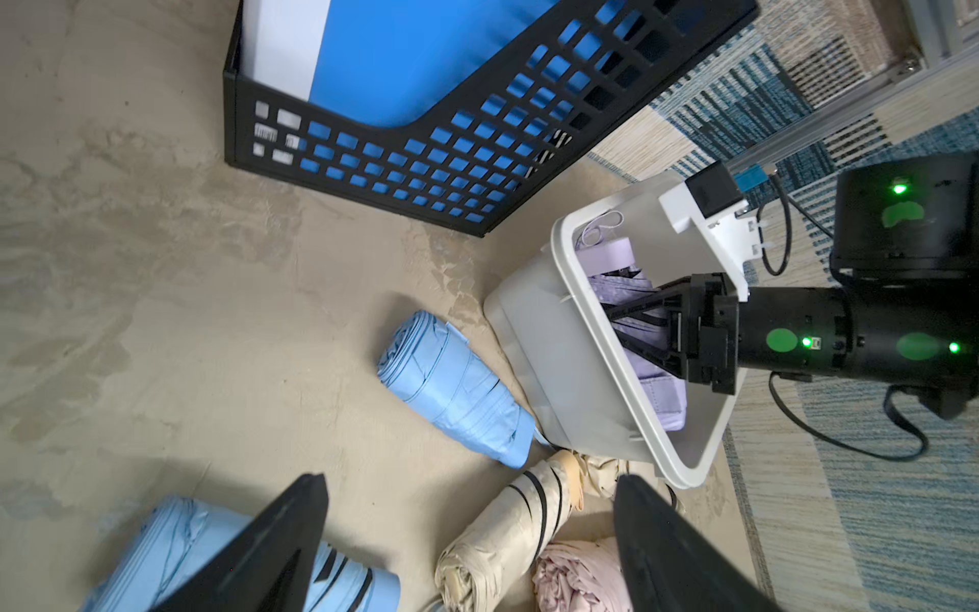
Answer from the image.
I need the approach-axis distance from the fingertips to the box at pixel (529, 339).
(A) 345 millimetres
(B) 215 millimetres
B
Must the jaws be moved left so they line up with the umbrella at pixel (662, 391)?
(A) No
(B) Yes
A
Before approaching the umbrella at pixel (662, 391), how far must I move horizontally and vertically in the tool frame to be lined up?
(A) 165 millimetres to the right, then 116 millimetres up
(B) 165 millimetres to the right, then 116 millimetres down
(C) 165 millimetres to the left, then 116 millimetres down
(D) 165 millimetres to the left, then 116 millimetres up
B
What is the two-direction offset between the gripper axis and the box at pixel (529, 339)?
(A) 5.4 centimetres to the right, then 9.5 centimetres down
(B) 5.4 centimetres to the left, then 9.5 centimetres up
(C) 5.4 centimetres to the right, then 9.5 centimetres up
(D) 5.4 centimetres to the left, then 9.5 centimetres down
A
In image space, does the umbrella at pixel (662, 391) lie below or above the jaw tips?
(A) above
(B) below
A
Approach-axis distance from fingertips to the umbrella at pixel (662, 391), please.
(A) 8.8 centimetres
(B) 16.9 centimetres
B
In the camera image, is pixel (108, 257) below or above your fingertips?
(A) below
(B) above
B
